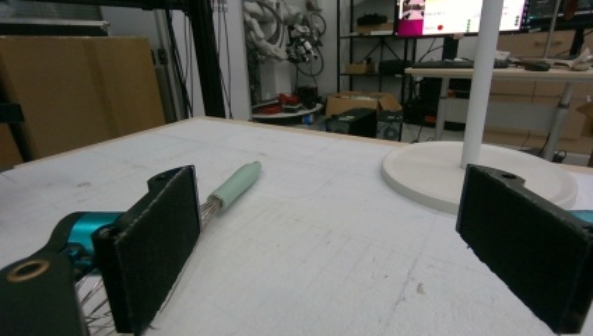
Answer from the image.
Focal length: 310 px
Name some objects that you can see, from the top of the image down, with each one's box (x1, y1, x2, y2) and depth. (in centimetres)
1. black metal shelf: [337, 0, 417, 102], 321.1 cm
2. large cardboard box: [0, 36, 165, 160], 165.9 cm
3. black computer keyboard: [411, 60, 510, 69], 160.7 cm
4. white desk: [406, 67, 593, 160], 160.4 cm
5. large cardboard box: [326, 91, 403, 116], 277.4 cm
6. white desk: [0, 119, 552, 336], 27.0 cm
7. white round stand: [382, 141, 578, 214], 36.5 cm

